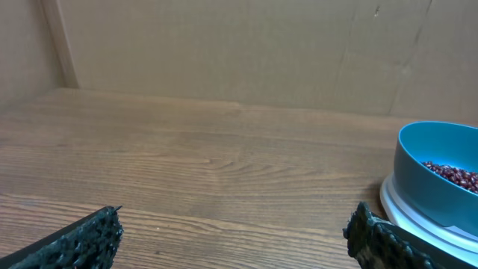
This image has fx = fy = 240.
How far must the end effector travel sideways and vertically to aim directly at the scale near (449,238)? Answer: right 8.7 inches, down 5.4 inches
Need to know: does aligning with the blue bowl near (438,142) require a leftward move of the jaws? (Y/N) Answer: N
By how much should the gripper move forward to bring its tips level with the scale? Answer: approx. 4.3 inches
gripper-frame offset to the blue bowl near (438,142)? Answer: right 11.0 inches, down 3.3 inches, forward 8.9 inches
